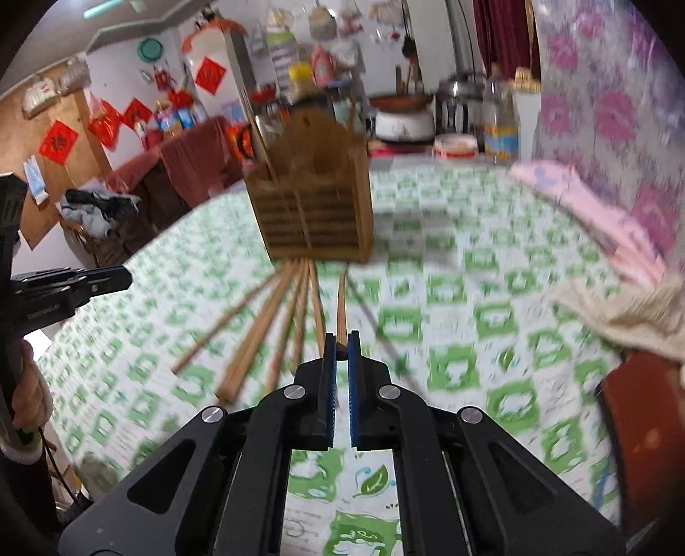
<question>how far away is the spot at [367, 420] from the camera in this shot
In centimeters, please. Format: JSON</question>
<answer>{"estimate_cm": 6.8}</answer>
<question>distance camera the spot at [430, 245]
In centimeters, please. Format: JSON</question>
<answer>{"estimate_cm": 33.3}</answer>
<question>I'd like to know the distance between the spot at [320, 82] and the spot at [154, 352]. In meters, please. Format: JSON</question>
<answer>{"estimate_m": 2.203}</answer>
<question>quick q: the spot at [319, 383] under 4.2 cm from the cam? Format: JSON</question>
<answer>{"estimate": false}</answer>
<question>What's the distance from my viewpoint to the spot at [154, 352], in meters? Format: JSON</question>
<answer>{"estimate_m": 0.253}</answer>
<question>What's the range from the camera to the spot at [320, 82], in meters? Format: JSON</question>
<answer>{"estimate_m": 1.720}</answer>
